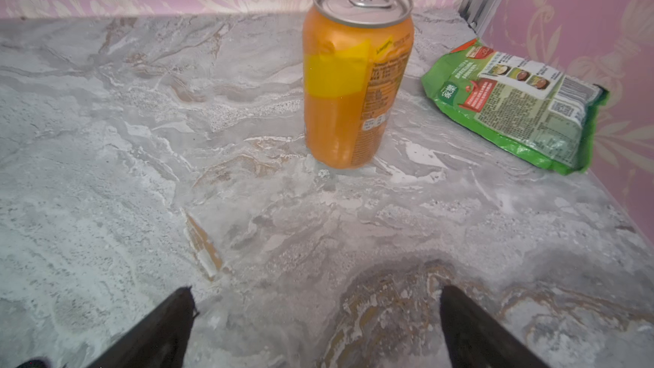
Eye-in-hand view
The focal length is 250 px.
The orange can at (x=356, y=71) lies roughly 0.102 metres from the fingertips.
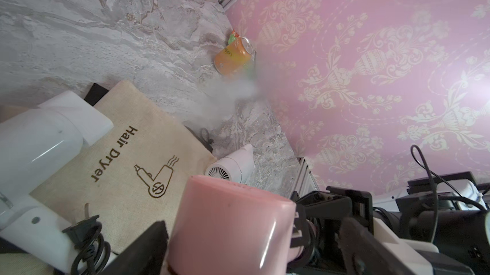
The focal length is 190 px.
The beige pouch at (x=136, y=170) lies roughly 0.286 metres from the fingertips.
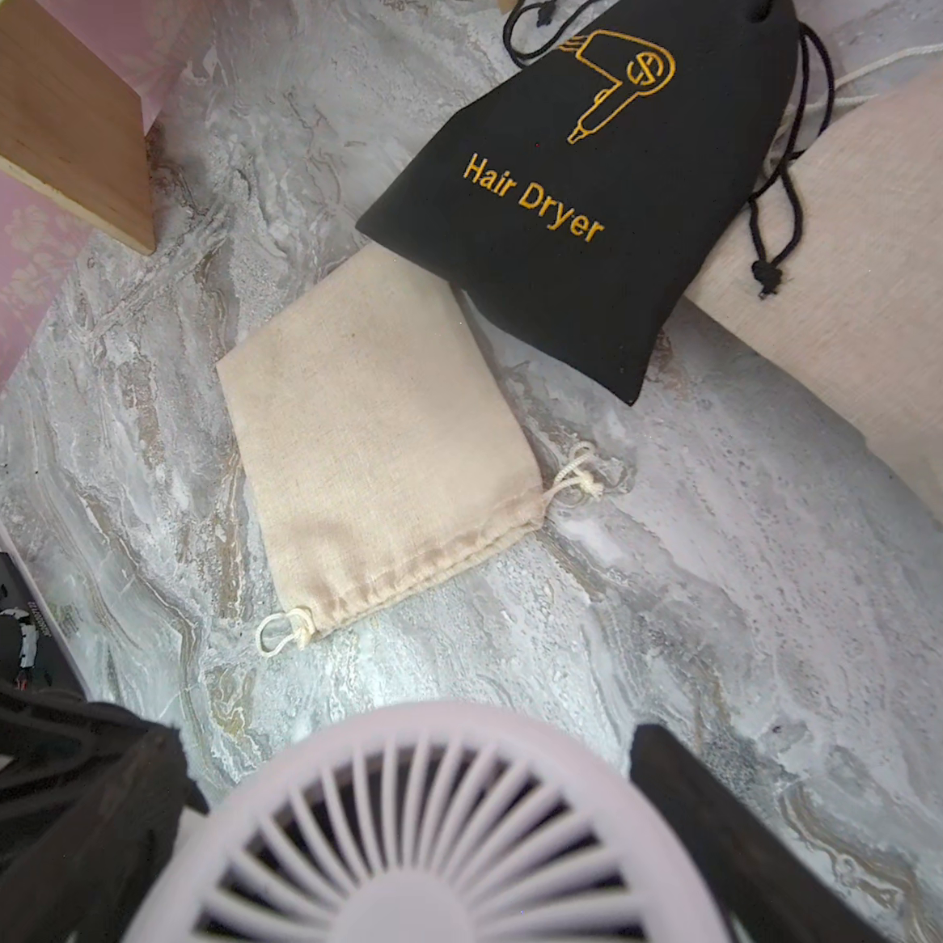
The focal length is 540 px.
The small beige bag at (x=378, y=451) lies roughly 0.304 metres from the fingertips.
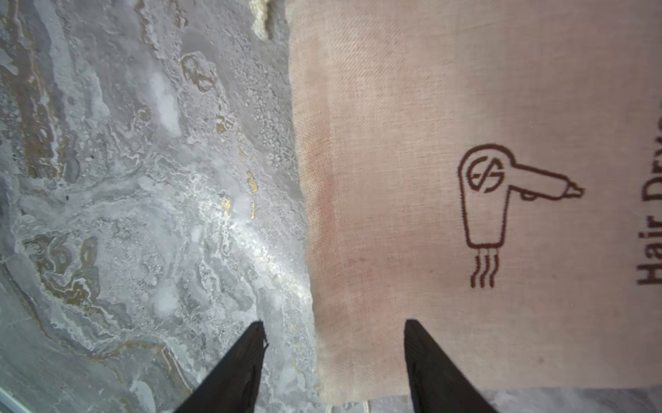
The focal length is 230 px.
The flat beige pouch at (x=429, y=179) lies roughly 0.088 metres from the fingertips.
